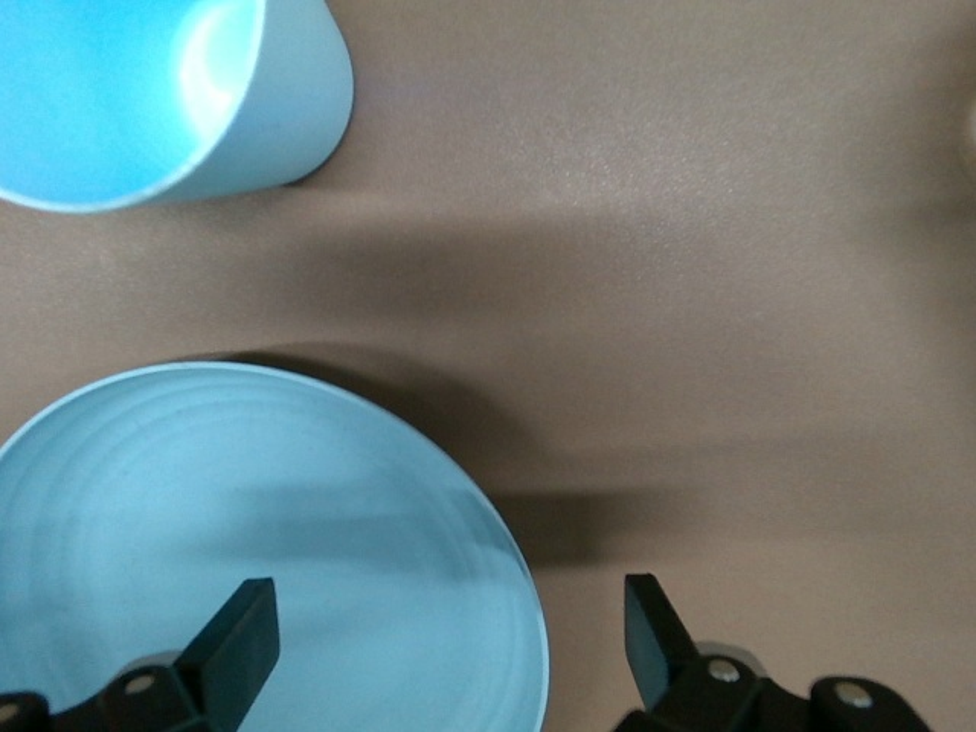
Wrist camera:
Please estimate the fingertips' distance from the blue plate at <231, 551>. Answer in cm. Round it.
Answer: 9 centimeters
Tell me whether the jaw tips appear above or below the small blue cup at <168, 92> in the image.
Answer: below
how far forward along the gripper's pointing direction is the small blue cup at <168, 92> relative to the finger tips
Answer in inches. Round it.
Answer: 1 inch
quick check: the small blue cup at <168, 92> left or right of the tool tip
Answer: left
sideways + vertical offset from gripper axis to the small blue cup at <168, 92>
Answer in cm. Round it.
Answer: 8 centimeters to the left and 14 centimeters up
